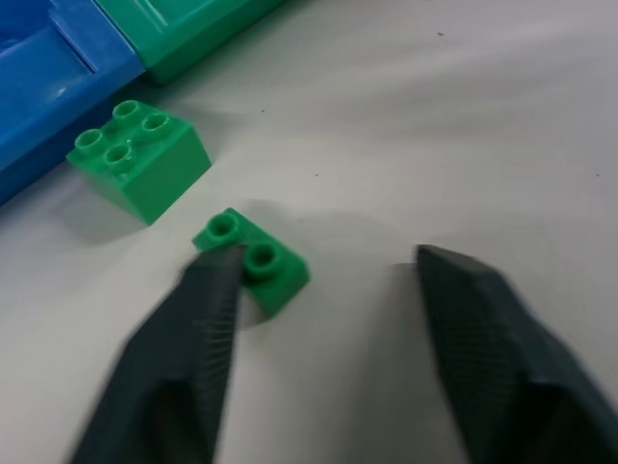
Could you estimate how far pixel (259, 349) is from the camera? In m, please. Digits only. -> 0.105
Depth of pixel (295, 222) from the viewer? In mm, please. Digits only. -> 129
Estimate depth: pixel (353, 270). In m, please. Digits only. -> 0.114
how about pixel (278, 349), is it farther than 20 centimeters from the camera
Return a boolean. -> False
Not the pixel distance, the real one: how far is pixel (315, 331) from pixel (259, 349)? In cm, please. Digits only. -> 1.5
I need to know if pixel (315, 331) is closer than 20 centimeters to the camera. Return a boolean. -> True
